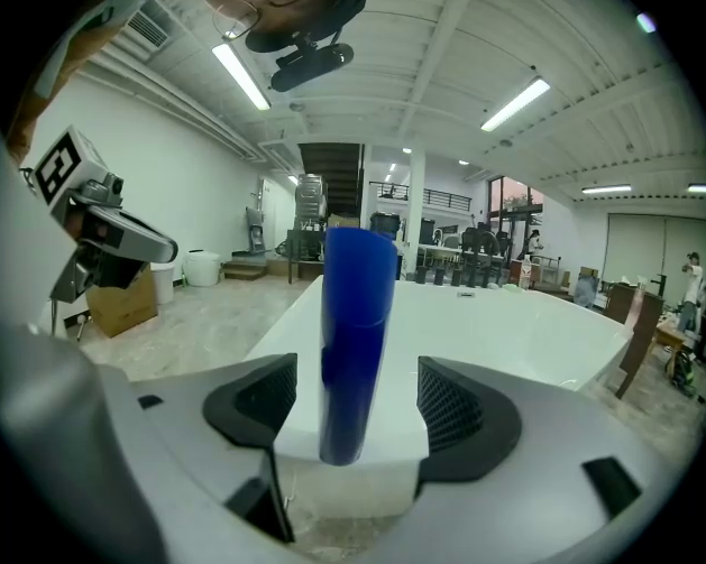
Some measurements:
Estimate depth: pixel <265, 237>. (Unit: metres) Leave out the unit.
4.58
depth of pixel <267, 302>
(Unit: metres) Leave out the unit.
1.87
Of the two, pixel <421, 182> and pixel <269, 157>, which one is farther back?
pixel <269, 157>
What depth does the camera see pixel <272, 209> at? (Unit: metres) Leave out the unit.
4.71
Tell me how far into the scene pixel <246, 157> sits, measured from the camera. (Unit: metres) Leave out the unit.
2.84
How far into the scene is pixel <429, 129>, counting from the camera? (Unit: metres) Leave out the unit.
2.13
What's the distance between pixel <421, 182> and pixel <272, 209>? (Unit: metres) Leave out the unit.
4.31
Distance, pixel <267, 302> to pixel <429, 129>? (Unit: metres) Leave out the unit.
3.67
